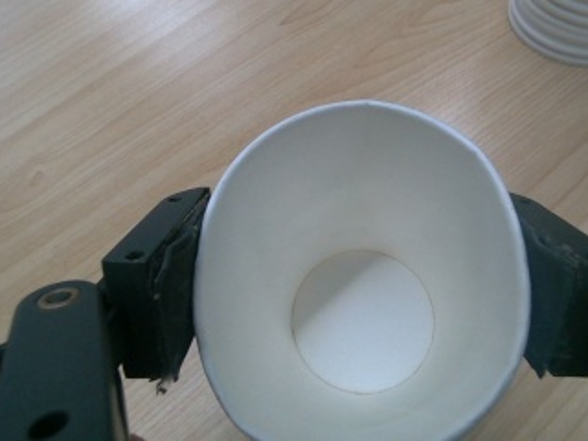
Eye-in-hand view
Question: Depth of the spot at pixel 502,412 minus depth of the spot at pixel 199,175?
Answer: Roughly -65 mm.

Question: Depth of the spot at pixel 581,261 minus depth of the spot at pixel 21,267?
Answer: Roughly -128 mm.

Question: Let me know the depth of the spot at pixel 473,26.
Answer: Around 198 mm.

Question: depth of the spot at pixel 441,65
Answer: I'd say 192 mm.

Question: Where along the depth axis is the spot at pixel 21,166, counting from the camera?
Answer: The depth is 220 mm.

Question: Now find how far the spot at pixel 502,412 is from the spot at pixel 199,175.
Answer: Around 158 mm, point to point.

